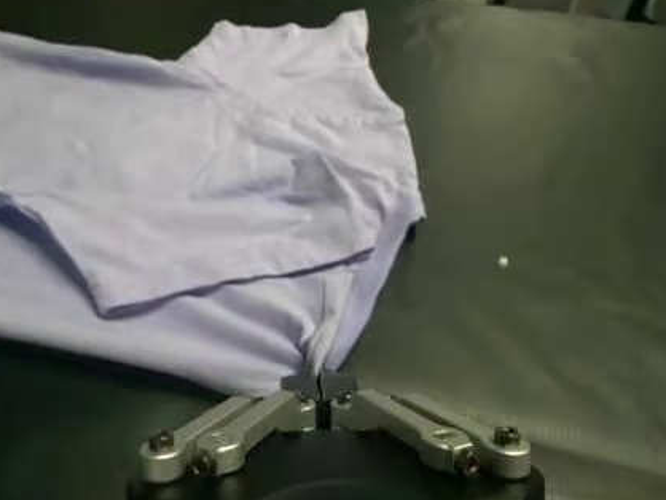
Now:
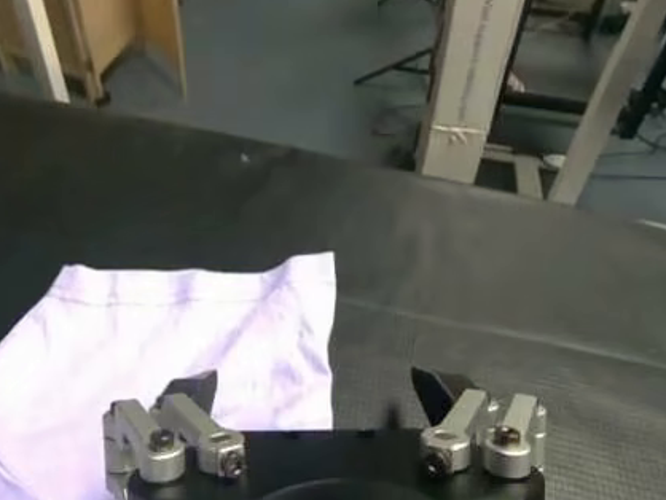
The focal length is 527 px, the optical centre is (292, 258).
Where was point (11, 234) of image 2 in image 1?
[169, 28]
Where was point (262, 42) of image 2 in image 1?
out of view
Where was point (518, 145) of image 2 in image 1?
hidden
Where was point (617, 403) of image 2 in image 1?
[523, 79]
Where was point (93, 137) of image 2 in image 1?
out of view
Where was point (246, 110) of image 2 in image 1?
hidden
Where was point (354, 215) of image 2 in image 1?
[375, 15]
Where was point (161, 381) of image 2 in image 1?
[278, 73]
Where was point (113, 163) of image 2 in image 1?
out of view
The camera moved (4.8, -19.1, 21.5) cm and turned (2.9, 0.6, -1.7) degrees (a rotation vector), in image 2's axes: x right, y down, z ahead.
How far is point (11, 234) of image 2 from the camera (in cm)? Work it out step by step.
In image 1: (169, 28)
Lens distortion: small
With the camera's turn undone = (169, 28) rotated by (-2.9, -0.6, 1.7) degrees = (172, 55)
Shift in y = 55 - 234 = -179 px
Pixels from centre = 55 - 258 = -203 px
Depth = (focal length * move down - pixels from centre * move ahead) / shift = (527 * (-19.1) - (-203) * 21.5) / (-179) = (-10065.7 - (-4364.5)) / (-179) = -5701.2 / (-179) = 31.9 cm
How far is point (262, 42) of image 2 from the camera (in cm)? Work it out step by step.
In image 1: out of view, so can't triangulate
Depth by eye: about 253.9 cm
